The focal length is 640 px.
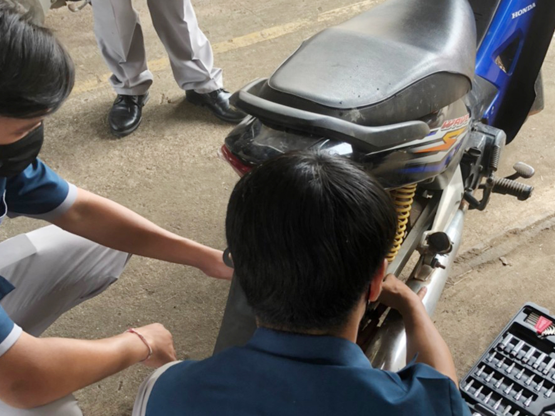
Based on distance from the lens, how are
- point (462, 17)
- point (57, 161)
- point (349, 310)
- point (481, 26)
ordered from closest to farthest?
point (349, 310)
point (462, 17)
point (481, 26)
point (57, 161)

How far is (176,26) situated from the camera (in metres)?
2.54

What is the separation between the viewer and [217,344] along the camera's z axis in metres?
1.35

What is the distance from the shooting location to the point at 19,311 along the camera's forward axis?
1516mm

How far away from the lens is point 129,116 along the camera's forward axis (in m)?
2.68

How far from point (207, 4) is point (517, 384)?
8.68 ft

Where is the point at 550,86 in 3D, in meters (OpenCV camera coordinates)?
(1.22, -0.54, 2.85)

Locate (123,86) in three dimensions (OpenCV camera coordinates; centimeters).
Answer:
(-64, -51, 267)

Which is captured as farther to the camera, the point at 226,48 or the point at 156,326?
the point at 226,48

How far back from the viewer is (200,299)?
2.02m

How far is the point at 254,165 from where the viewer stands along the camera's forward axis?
1.20 metres

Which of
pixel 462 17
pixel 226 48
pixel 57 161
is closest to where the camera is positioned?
pixel 462 17

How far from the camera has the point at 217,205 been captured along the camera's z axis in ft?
7.67

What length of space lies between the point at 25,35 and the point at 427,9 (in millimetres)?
930

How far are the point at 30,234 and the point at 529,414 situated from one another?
1.26 metres

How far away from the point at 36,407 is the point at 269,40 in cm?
234

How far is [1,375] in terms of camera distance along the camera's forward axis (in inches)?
44.0

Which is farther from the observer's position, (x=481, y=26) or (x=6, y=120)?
(x=481, y=26)

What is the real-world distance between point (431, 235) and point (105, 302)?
42.5 inches

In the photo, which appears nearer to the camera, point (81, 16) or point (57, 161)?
point (57, 161)

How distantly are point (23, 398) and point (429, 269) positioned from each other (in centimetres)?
92

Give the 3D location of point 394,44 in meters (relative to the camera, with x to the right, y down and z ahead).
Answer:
(0.25, -0.35, 1.36)

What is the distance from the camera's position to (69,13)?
343 cm
